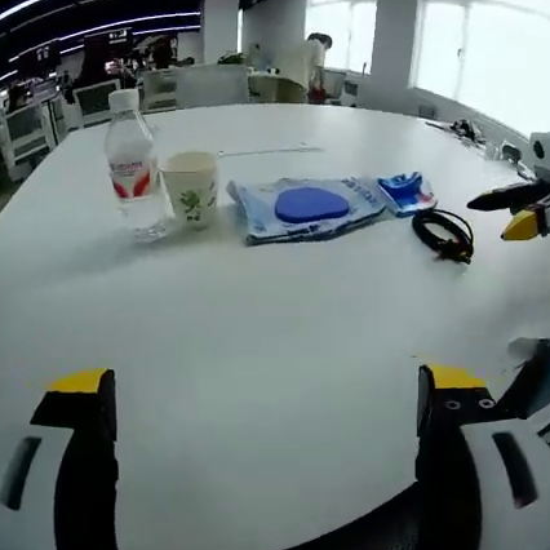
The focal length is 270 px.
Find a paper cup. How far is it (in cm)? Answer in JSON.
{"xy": [190, 189], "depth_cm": 28.9}
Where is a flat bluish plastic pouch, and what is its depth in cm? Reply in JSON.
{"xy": [304, 207], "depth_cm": 35.6}
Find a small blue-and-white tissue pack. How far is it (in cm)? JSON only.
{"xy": [406, 190], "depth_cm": 41.6}
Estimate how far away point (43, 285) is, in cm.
23.7
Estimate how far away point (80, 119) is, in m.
1.644
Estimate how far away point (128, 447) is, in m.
0.135
